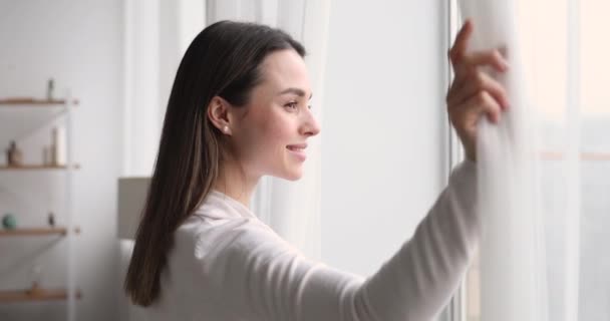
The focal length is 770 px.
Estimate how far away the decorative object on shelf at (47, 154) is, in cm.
544.1
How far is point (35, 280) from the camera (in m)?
5.461
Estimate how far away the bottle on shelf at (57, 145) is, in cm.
534.0
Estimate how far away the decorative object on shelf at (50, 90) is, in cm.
531.6
